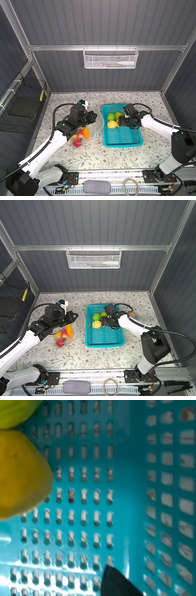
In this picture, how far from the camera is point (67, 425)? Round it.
~16 cm.
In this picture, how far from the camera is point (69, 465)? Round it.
~16 cm.
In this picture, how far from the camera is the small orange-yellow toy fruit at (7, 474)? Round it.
~11 cm.
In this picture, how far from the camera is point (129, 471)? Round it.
~17 cm.
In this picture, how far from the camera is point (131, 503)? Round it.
~17 cm.
